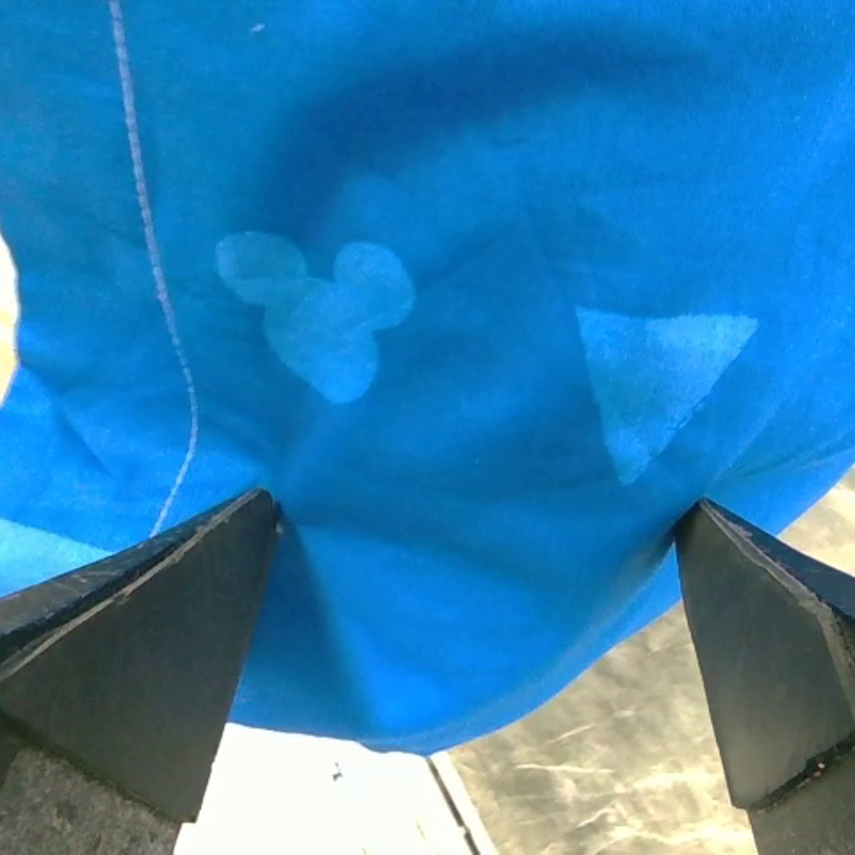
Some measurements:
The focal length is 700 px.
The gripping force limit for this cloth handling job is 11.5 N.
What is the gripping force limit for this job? 11.5 N
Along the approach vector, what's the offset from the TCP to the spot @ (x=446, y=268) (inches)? 0.5 in
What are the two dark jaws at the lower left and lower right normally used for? They are used to grip and hold objects.
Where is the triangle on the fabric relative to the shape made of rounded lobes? To the right of it
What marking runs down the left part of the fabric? A pale line of stitching
